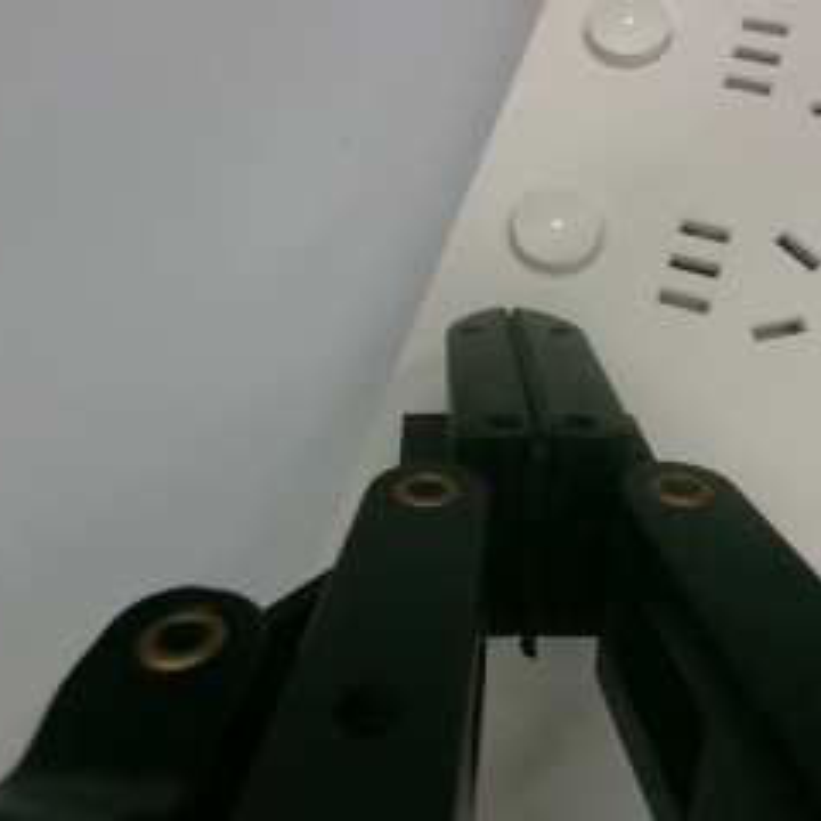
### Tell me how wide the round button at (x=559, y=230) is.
1.4cm

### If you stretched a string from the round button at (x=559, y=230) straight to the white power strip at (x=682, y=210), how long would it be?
2.1cm

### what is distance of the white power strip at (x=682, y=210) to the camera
12.3cm

